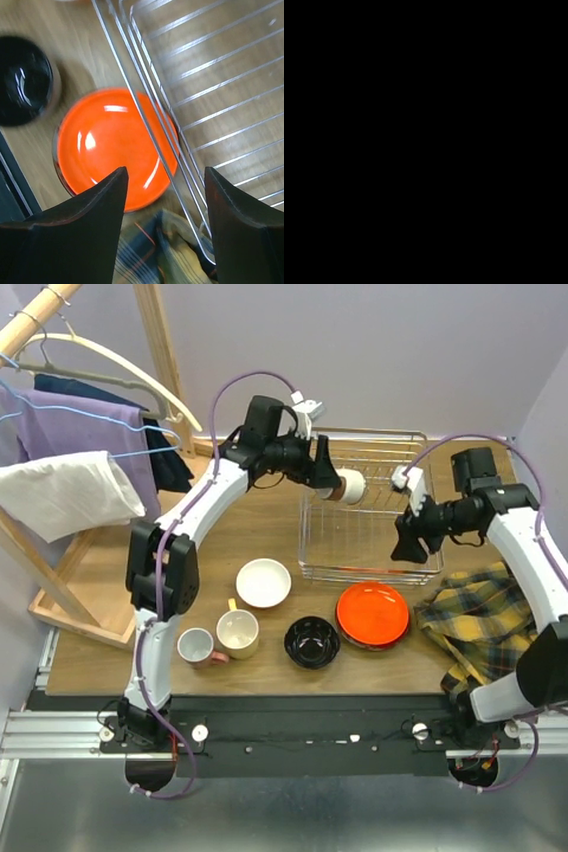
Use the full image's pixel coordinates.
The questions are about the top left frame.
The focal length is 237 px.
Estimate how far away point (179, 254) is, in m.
0.266
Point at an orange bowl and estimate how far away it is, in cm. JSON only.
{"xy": [110, 146], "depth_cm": 30.4}
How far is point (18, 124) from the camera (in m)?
0.291
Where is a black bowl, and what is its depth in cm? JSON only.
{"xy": [14, 79], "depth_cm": 32.0}
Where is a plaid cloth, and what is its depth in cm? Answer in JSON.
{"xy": [156, 248], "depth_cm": 27.2}
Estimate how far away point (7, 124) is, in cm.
29.0
